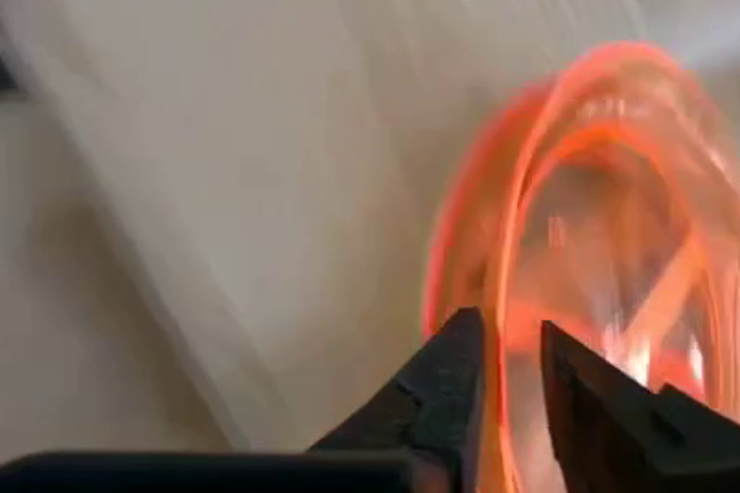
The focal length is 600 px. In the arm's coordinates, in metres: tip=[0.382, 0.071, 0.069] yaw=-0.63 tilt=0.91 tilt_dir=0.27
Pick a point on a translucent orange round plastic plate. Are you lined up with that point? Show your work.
Translucent orange round plastic plate: at (628, 263)
Going straight down, the gripper lands at: (405, 345)
Offset right in the image ≈ 0.076 m
Offset up in the image ≈ 0.030 m
Image right, in the arm's axes = (cos(yaw), sin(yaw)) = (cos(-0.63), sin(-0.63)) = (0.808, -0.589)
Image up, in the arm's axes = (-sin(yaw), cos(yaw)) = (0.589, 0.808)
Move = offset right · image right + offset up · image up = 0.076 · (0.808, -0.589) + 0.030 · (0.589, 0.808) = (0.079, -0.021) m
New position = tip + move = (0.382, 0.071) + (0.079, -0.021) = (0.461, 0.050) m
Distance to move = √(0.079² + (-0.021)²) = 0.082 m
Lined up (within 0.02 m)? 0.082 ≥ 0.02, so no
